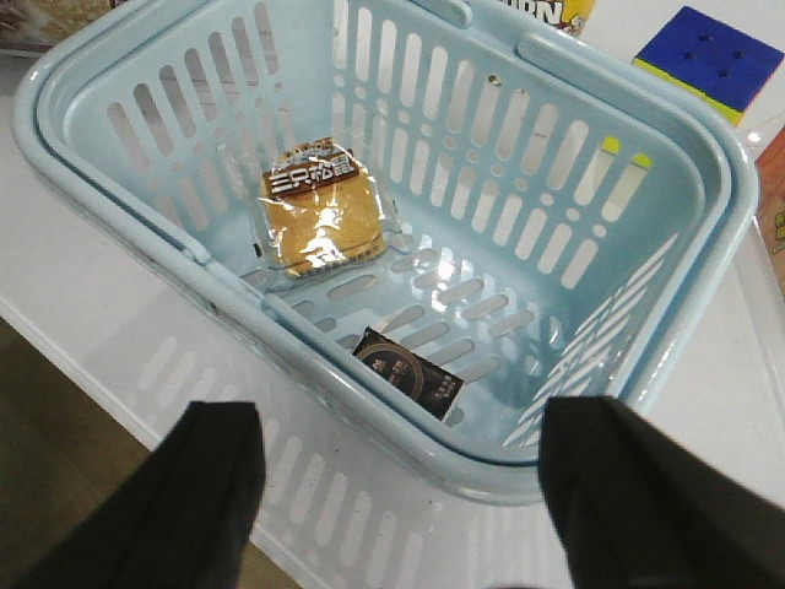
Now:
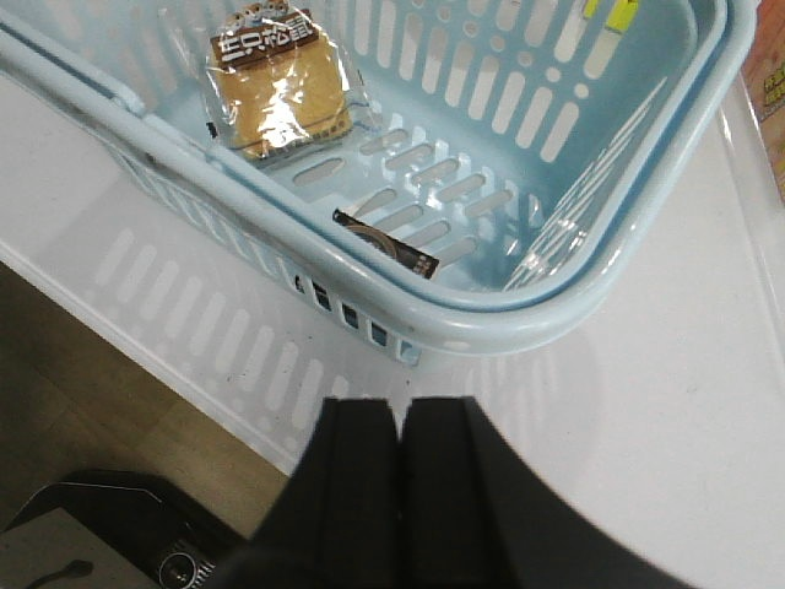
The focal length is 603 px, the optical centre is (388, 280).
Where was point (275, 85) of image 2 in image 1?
[318, 213]
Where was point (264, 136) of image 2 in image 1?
[305, 258]
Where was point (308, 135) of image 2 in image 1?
[345, 258]
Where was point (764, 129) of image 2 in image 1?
[776, 262]
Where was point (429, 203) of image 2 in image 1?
[455, 320]
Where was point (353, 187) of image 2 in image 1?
[384, 303]
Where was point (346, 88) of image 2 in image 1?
[381, 218]
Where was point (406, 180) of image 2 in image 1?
[433, 298]
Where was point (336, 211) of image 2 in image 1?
[367, 329]
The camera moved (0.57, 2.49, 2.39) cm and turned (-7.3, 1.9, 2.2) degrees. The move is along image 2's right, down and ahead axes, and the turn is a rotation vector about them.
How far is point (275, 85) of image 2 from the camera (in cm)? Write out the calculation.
Match in image 1: (318, 213)
Lens distortion: small
Without the rotation = (318, 213) rotated by (7.3, -1.9, -2.2) degrees = (292, 136)
Shift in y = 136 - 85 = 51 px
Pixels from centre = 136 - 280 = -144 px
Depth = (focal length * move down - pixels from centre * move ahead) / shift = (603 * 2.49 - (-144) * 2.39) / 51 = (1501.47 - (-344.16)) / 51 = 1845.63 / 51 = 36.2 cm
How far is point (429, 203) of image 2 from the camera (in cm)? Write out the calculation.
Match in image 1: (455, 320)
Lens distortion: small
Without the rotation = (455, 320) rotated by (7.3, -1.9, -2.2) degrees = (435, 241)
Shift in y = 241 - 203 = 38 px
Pixels from centre = 241 - 280 = -39 px
Depth = (focal length * move down - pixels from centre * move ahead) / shift = (603 * 2.49 - (-39) * 2.39) / 38 = (1501.47 - (-93.21)) / 38 = 1594.68 / 38 = 42.0 cm
